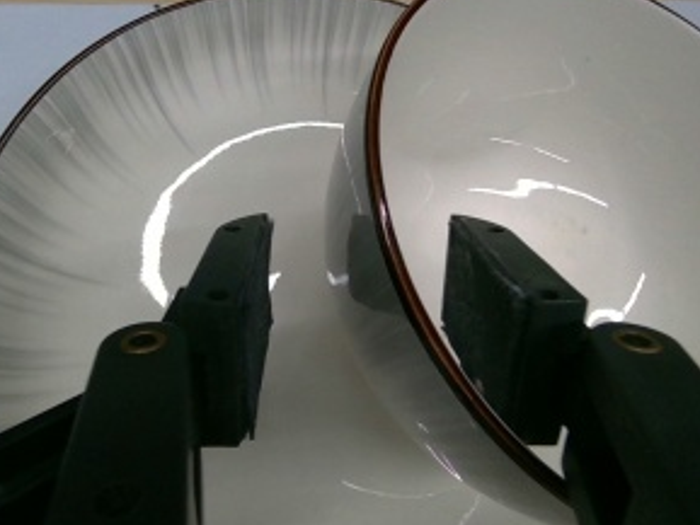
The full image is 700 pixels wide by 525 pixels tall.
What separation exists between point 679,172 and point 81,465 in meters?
0.145

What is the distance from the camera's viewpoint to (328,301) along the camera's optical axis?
0.468ft

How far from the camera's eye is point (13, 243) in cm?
10.5

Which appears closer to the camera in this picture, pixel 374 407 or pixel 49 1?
pixel 374 407

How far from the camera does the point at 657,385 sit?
0.062m

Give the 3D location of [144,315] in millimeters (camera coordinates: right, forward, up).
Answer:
(-50, 124, -13)

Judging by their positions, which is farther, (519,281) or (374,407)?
(374,407)

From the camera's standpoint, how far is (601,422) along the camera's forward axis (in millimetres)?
66

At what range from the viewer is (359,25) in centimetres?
15.8

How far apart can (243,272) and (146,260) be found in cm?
5.8

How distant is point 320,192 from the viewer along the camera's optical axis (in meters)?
0.154

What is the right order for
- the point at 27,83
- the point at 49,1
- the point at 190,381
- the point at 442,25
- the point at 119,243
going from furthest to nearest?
the point at 49,1 → the point at 27,83 → the point at 119,243 → the point at 442,25 → the point at 190,381

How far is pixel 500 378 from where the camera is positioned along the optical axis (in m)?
0.081

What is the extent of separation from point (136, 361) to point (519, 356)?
52mm

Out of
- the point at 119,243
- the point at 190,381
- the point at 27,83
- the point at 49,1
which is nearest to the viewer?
the point at 190,381

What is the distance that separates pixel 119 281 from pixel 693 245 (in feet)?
0.464

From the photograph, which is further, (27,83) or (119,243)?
(27,83)

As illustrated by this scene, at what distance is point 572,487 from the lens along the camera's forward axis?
0.069m

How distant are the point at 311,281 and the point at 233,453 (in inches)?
1.89

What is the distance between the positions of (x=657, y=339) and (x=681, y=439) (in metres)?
0.019

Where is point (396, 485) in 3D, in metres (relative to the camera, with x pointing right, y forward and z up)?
(0.011, 0.133, -0.056)

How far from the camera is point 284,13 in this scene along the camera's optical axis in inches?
5.86

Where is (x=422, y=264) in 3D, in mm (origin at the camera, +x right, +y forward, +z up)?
(19, 142, -1)
